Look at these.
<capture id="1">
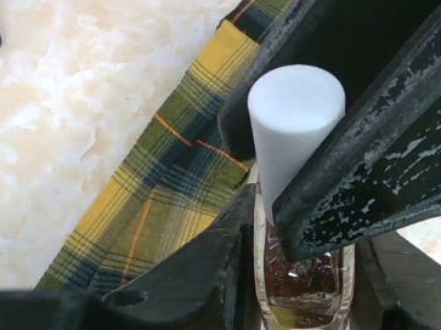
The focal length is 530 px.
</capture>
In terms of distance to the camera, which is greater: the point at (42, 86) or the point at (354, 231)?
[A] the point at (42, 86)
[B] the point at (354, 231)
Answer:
A
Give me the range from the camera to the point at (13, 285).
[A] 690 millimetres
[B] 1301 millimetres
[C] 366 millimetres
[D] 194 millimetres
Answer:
C
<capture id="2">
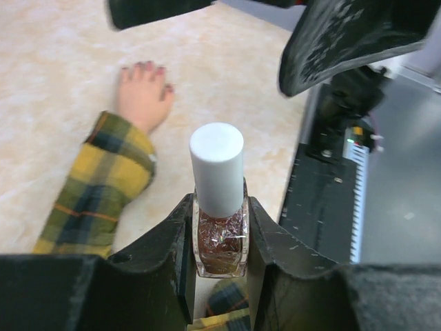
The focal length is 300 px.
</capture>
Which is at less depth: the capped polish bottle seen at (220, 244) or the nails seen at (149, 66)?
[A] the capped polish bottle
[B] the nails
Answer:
A
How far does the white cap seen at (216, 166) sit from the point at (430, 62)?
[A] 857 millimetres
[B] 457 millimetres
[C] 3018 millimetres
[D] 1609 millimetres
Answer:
A
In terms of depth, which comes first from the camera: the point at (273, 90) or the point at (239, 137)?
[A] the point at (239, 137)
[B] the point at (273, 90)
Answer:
A
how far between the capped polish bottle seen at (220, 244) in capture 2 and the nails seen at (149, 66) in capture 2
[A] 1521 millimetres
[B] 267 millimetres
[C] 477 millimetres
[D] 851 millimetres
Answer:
C
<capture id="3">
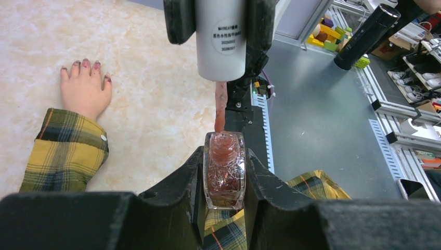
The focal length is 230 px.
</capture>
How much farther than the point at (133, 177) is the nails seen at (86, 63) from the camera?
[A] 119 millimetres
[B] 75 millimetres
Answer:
B
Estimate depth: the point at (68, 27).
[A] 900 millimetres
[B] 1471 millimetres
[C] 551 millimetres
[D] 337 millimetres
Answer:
C
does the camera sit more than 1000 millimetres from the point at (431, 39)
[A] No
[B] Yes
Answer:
B
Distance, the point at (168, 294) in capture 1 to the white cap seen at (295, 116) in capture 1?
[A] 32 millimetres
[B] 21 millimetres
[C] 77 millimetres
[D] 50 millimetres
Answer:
A
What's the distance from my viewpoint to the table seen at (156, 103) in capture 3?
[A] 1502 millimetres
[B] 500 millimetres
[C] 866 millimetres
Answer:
B
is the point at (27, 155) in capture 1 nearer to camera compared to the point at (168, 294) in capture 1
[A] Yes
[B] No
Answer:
B
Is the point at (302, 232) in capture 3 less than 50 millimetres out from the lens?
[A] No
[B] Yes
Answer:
B
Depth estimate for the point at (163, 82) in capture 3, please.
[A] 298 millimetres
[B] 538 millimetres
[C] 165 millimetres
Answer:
B
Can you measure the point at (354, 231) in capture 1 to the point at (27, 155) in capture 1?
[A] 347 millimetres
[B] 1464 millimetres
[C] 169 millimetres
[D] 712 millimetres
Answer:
A
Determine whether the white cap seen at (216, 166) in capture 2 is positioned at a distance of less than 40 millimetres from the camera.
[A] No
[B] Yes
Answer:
A
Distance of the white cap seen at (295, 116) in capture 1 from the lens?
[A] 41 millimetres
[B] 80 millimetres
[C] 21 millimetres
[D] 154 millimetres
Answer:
B
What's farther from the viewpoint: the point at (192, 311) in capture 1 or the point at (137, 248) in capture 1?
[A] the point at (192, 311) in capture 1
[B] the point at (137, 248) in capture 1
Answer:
B
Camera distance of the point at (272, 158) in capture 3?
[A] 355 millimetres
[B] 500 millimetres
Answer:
B
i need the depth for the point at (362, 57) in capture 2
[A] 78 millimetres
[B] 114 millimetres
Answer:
B
